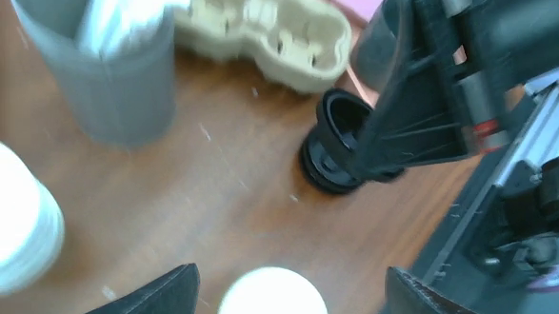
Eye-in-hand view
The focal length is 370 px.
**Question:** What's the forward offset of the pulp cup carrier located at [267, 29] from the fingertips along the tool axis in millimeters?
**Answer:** 336

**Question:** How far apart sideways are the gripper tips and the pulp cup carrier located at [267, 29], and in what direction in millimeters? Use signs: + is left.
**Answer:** 37

